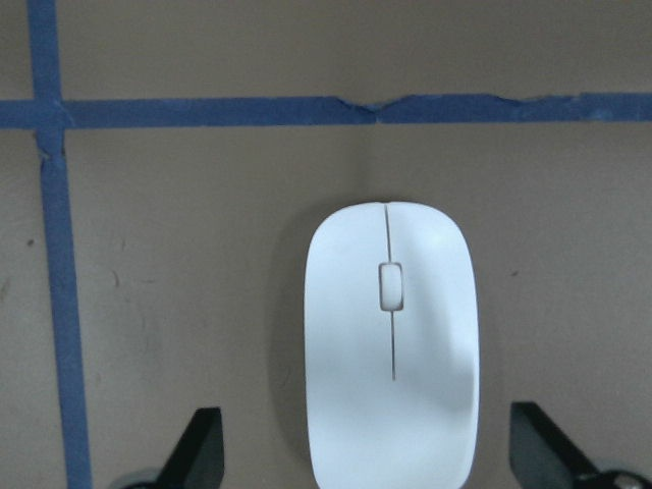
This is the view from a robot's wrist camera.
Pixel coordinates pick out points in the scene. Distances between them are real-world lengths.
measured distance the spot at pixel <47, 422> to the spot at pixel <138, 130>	11.8 centimetres
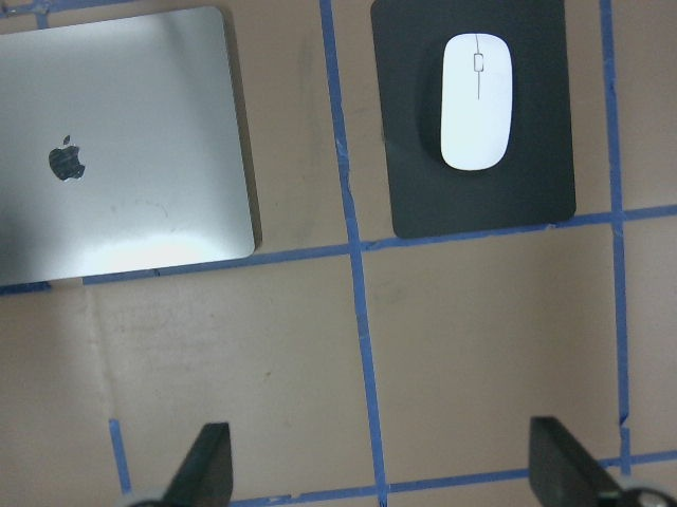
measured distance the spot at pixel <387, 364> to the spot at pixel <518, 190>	19.6 centimetres
